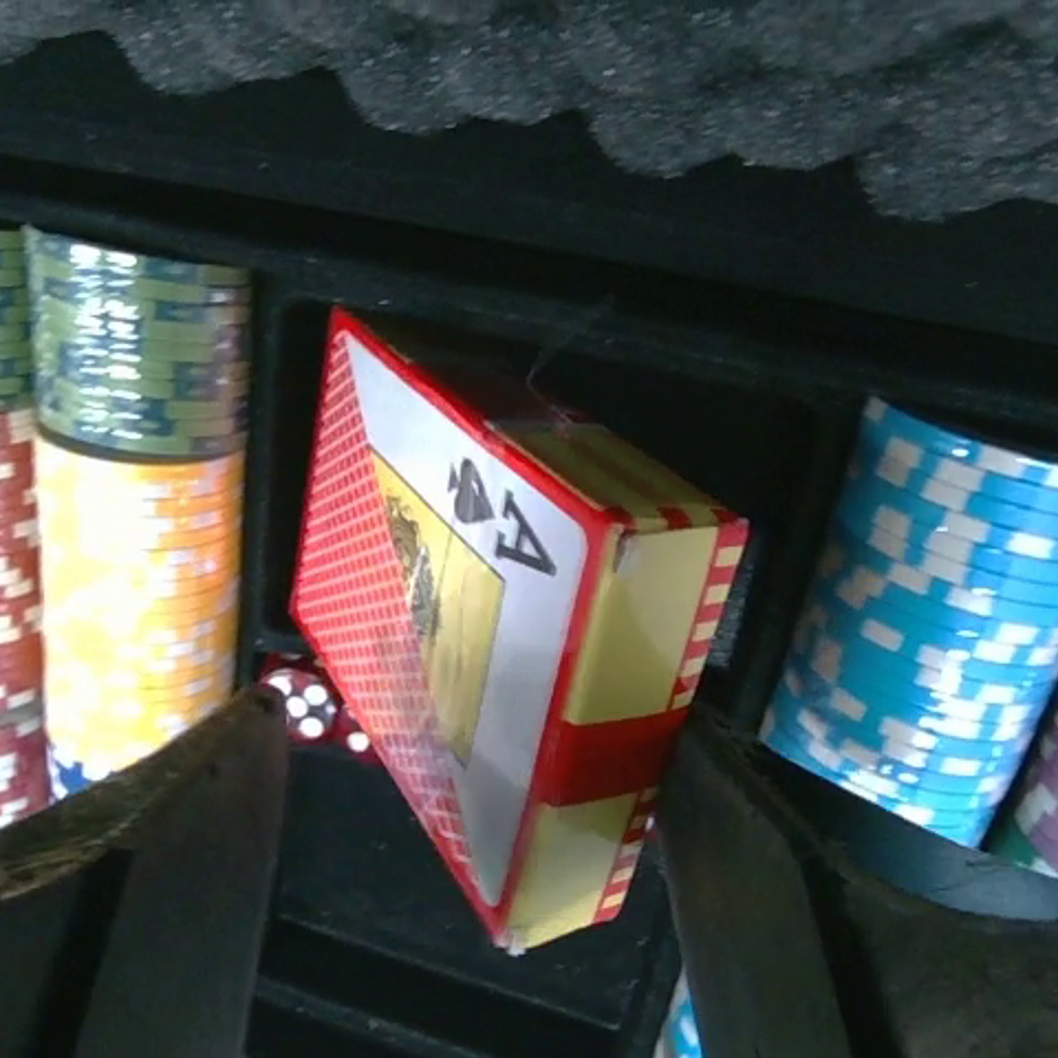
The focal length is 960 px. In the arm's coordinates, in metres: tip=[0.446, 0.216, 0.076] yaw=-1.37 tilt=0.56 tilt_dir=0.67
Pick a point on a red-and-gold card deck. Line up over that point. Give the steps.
Red-and-gold card deck: at (501, 640)
Spot straight below the gripper: (468, 711)
Gap right in the image ≈ 0.009 m
Gap up in the image ≈ 0.021 m
Image right, in the arm's axes = (cos(yaw), sin(yaw)) = (cos(-1.37), sin(-1.37)) = (0.199, -0.980)
Image up, in the arm's axes = (-sin(yaw), cos(yaw)) = (0.980, 0.199)
Move = gap right × image right + gap up × image up = 0.009 × (0.199, -0.980) + 0.021 × (0.980, 0.199) = (0.022, -0.005) m
Goal = tip + move = (0.446, 0.216) + (0.022, -0.005) = (0.468, 0.211) m
Distance to move = √(0.022² + (-0.005)²) = 0.023 m
Lined up before the move (within 0.02 m)? 0.023 ≥ 0.02, so no
